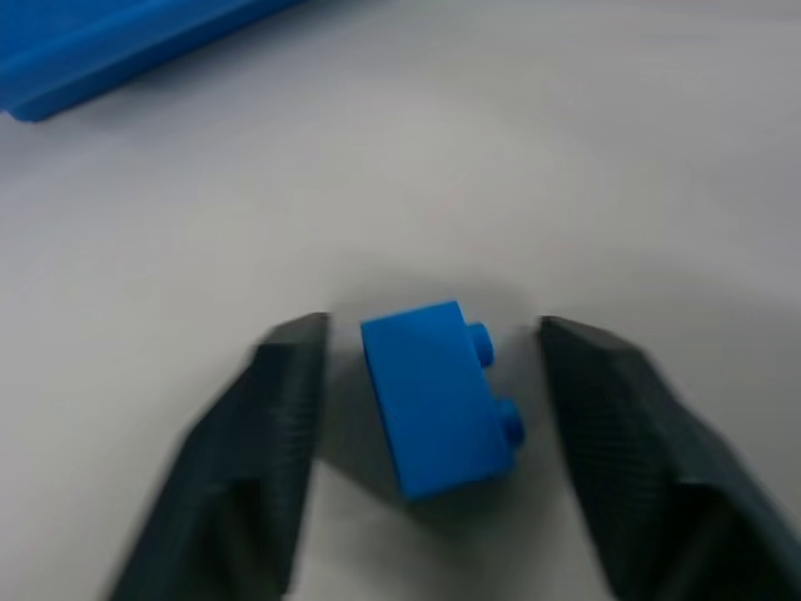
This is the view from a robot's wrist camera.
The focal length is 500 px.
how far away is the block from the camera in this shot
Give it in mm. 86mm
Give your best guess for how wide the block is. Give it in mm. 20mm
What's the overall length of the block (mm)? 32mm
